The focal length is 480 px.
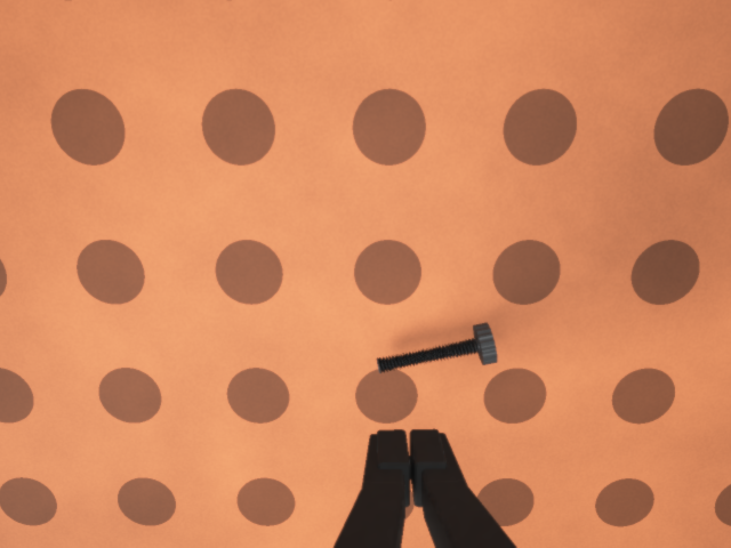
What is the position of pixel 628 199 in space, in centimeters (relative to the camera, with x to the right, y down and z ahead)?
(7.4, -2.1, 13.3)

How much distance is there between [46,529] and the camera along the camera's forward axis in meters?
0.167

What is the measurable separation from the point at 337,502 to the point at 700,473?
0.122 metres

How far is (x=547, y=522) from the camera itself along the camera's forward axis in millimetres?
164

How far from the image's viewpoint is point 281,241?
13.7 centimetres

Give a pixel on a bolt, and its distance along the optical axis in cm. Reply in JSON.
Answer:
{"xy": [466, 347], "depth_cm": 13.8}

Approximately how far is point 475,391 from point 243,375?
0.073 m

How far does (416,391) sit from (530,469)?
4.9cm

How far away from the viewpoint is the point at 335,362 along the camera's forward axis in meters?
0.148

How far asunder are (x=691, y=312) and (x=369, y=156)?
0.107 metres

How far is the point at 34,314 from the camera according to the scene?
0.145m

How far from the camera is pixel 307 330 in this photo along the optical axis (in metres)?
0.145

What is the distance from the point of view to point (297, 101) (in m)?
0.127

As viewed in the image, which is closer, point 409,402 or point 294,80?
point 294,80

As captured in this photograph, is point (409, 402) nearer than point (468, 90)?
No

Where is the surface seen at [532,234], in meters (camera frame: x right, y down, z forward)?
(0.048, -0.011, 0.136)

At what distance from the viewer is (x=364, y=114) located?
0.128 m
